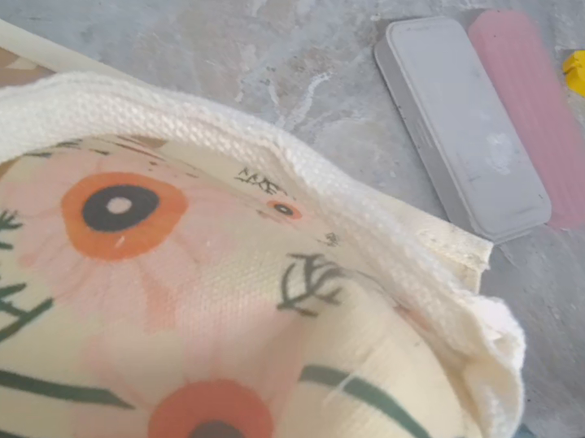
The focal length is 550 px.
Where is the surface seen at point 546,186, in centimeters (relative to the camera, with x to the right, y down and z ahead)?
(23.2, -2.3, 54.0)

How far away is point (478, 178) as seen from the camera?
1.592 ft

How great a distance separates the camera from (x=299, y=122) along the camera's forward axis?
1.524ft

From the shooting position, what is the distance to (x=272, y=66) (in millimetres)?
477

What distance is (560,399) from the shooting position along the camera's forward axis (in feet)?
1.475

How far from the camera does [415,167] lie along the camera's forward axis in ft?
1.609

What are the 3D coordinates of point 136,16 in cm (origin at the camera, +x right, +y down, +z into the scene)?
(-12.7, -14.7, 44.6)

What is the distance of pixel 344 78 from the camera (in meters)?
0.502

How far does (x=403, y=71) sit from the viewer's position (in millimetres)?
502

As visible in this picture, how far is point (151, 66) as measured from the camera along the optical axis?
432mm

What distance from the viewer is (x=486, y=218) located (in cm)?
47.3

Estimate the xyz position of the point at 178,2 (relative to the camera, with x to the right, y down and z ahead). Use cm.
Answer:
(-9.7, -16.3, 46.8)
